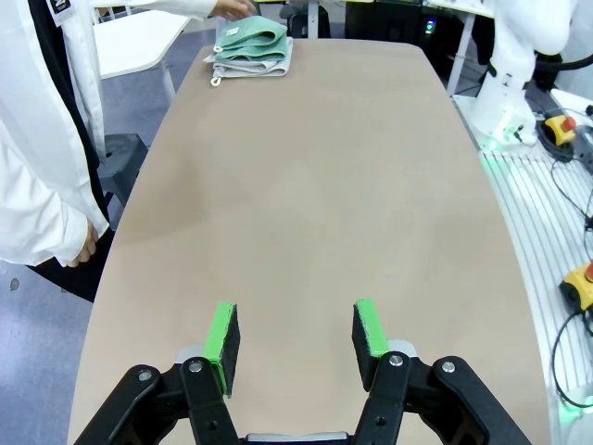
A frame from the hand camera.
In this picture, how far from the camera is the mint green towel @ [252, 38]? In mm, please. Looks like 684 millimeters.
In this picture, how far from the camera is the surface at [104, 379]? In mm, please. Looks like 337 millimeters.
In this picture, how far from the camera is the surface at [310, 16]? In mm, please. Looks like 1530 millimeters.
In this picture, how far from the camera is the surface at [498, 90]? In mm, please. Looks like 665 millimeters.
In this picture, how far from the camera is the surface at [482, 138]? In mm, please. Looks like 756 millimeters.
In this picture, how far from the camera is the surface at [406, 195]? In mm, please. Looks like 490 millimeters.
